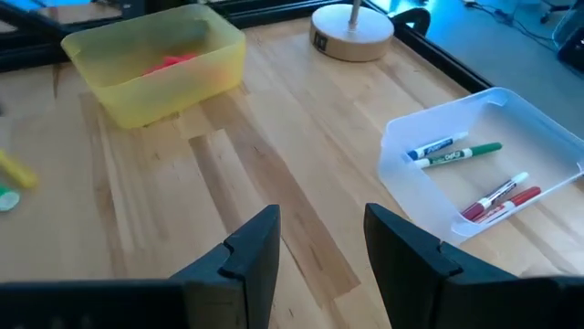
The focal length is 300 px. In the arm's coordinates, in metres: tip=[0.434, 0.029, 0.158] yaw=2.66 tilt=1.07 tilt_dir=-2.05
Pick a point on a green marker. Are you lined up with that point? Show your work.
Green marker: at (465, 153)
Going straight down, the gripper lands at: (310, 323)
Error right in the image ~ 0.187 m
Error up in the image ~ 0.179 m
Image right, in the arm's axes = (cos(yaw), sin(yaw)) = (cos(2.66), sin(2.66)) = (-0.886, 0.463)
Image up, in the arm's axes = (-sin(yaw), cos(yaw)) = (-0.463, -0.886)
Move = error right * image right + error up * image up = 0.187 * (-0.886, 0.463) + 0.179 * (-0.463, -0.886) = (-0.249, -0.072) m
New position = tip + move = (0.434, 0.029) + (-0.249, -0.072) = (0.185, -0.043) m
Distance to move = sqrt((-0.249)**2 + (-0.072)**2) = 0.259 m
Lined up (within 0.02 m)? 0.259 >= 0.02, so no
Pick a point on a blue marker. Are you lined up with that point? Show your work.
Blue marker: at (436, 145)
Going straight down, the gripper lands at: (310, 323)
Error right in the image ~ 0.154 m
Error up in the image ~ 0.189 m
Image right, in the arm's axes = (cos(yaw), sin(yaw)) = (cos(2.66), sin(2.66)) = (-0.886, 0.463)
Image up, in the arm's axes = (-sin(yaw), cos(yaw)) = (-0.463, -0.886)
Move = error right * image right + error up * image up = 0.154 * (-0.886, 0.463) + 0.189 * (-0.463, -0.886) = (-0.224, -0.096) m
New position = tip + move = (0.434, 0.029) + (-0.224, -0.096) = (0.210, -0.067) m
Distance to move = sqrt((-0.224)**2 + (-0.096)**2) = 0.244 m
Lined up (within 0.02 m)? 0.244 >= 0.02, so no
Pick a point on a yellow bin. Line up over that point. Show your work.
Yellow bin: at (116, 50)
Going straight down, the gripper lands at: (310, 323)
Error right in the image ~ -0.256 m
Error up in the image ~ 0.313 m
Image right, in the arm's axes = (cos(yaw), sin(yaw)) = (cos(2.66), sin(2.66)) = (-0.886, 0.463)
Image up, in the arm's axes = (-sin(yaw), cos(yaw)) = (-0.463, -0.886)
Move = error right * image right + error up * image up = -0.256 * (-0.886, 0.463) + 0.313 * (-0.463, -0.886) = (0.082, -0.396) m
New position = tip + move = (0.434, 0.029) + (0.082, -0.396) = (0.516, -0.367) m
Distance to move = sqrt(0.082**2 + (-0.396)**2) = 0.404 m
Lined up before the move (within 0.02 m)? 0.404 >= 0.02, so no
